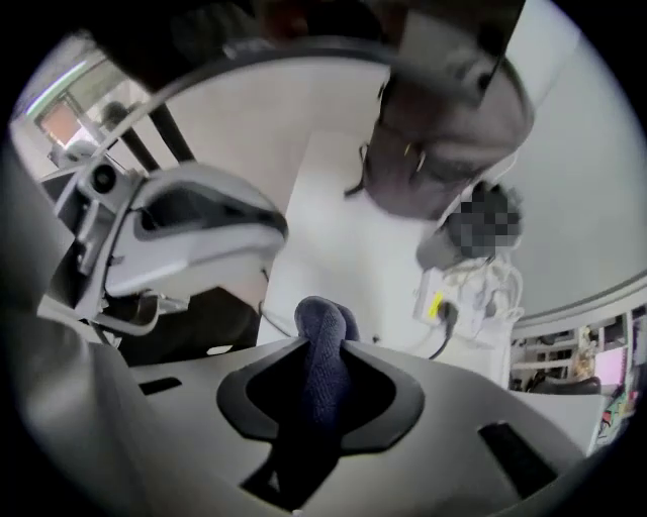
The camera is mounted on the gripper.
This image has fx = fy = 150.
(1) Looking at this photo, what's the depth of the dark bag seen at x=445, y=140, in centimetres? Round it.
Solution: 16 cm
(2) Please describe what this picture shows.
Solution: A wide-angle view shows a gripper with a dark blue fabric item between its black jaws, above a white surface with a dark bag, a power strip and cables, and a grey and black mechanical device to the left.
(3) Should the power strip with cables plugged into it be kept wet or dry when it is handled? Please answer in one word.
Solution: Dry
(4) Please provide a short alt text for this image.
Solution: Fisheye view of a gripper and a dark blue fabric item over a cluttered white surface.
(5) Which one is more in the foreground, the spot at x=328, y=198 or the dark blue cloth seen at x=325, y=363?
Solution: the dark blue cloth seen at x=325, y=363
